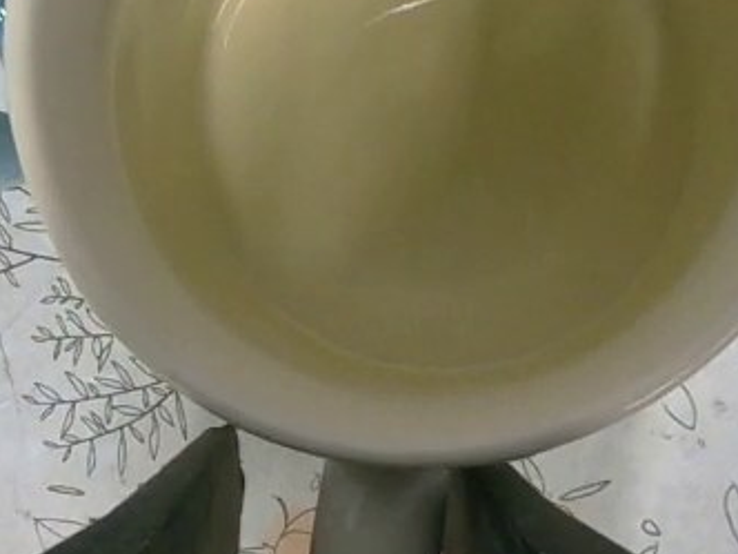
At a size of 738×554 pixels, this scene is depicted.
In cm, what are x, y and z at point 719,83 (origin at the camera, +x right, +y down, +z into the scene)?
(3.8, -2.1, 10.8)

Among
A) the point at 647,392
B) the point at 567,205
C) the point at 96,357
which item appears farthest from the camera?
the point at 96,357

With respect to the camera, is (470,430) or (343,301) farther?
(343,301)

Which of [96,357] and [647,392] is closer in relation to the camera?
[647,392]

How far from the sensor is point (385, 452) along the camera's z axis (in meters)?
0.101

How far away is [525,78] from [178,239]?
0.156 feet

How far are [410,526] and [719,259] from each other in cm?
4.9

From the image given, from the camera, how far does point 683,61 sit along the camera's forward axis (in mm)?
114

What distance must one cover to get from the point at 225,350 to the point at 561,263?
0.044 m

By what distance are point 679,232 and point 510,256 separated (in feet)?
0.072

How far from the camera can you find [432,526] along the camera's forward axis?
0.120 metres

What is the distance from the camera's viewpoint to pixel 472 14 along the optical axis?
12.3 centimetres

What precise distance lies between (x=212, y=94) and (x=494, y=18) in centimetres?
3.7

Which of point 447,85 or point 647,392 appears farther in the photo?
point 447,85

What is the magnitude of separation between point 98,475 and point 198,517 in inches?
3.68

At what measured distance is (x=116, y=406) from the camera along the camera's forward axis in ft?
0.635

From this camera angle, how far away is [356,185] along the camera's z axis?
0.127 meters

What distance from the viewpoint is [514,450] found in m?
0.100

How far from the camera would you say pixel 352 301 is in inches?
4.92

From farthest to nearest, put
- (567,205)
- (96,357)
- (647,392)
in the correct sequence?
(96,357), (567,205), (647,392)

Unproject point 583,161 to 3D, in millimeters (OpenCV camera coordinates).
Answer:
(27, -14, 121)

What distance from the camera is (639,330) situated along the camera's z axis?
0.335 ft

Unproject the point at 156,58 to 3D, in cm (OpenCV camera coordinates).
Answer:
(-2.6, -2.6, 11.7)
